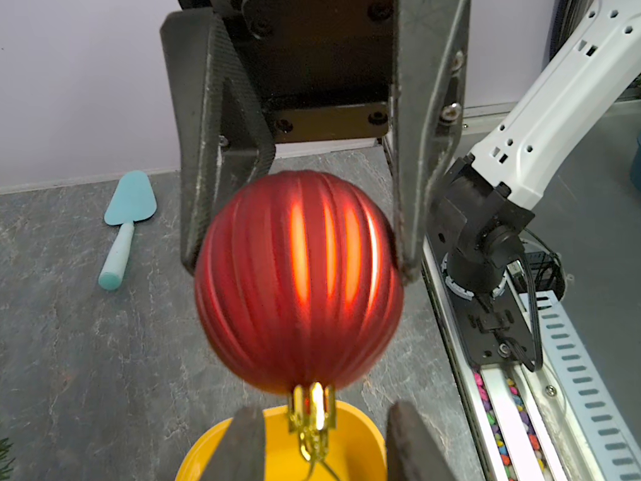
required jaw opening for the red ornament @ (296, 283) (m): 0.046
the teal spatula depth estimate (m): 0.619
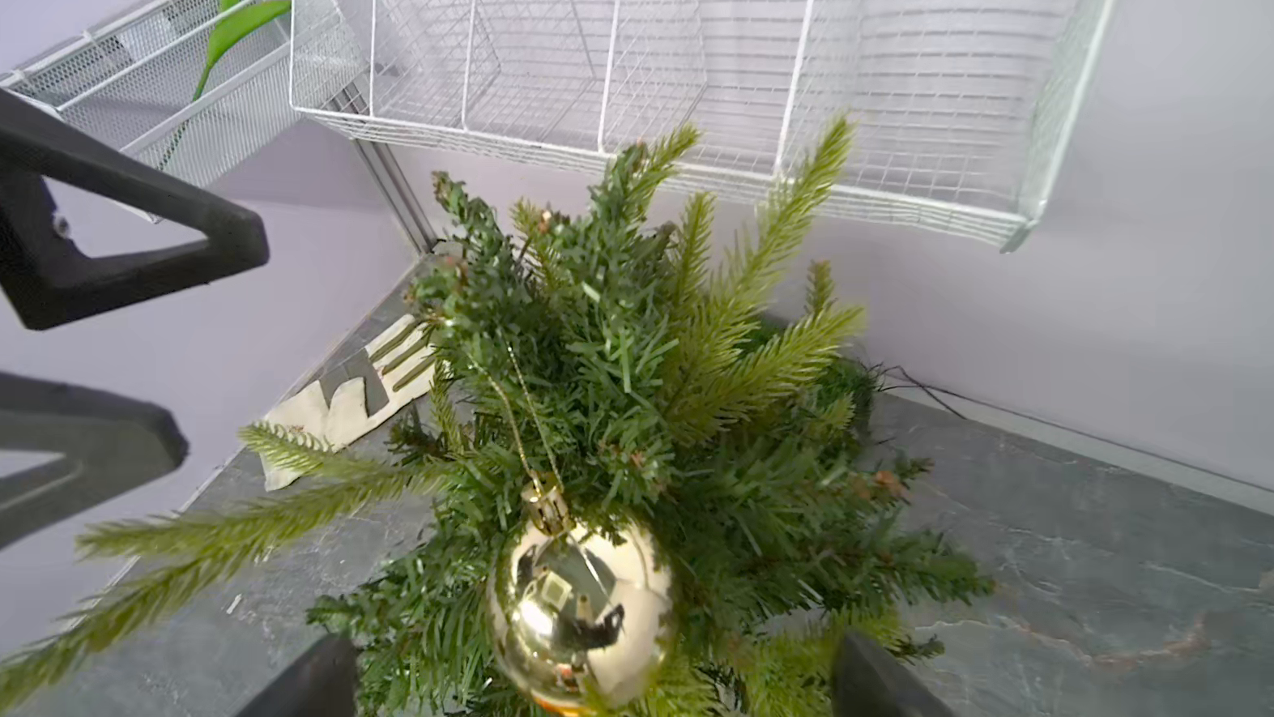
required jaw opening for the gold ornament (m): 0.050
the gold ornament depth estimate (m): 0.143
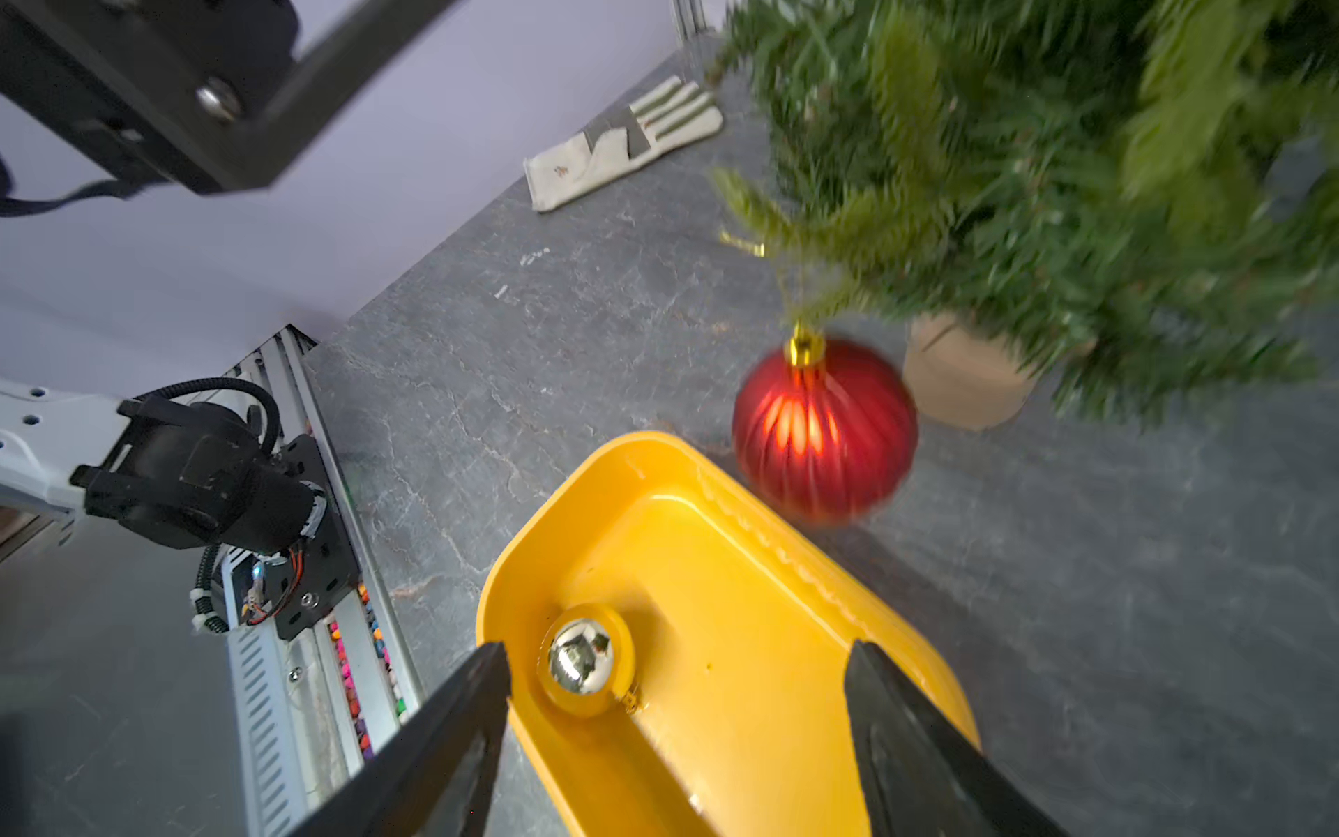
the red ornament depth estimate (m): 0.177
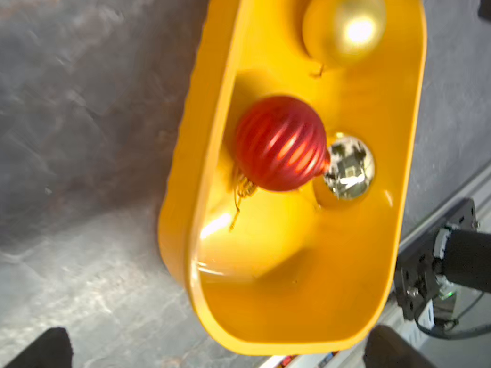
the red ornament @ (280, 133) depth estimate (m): 0.182
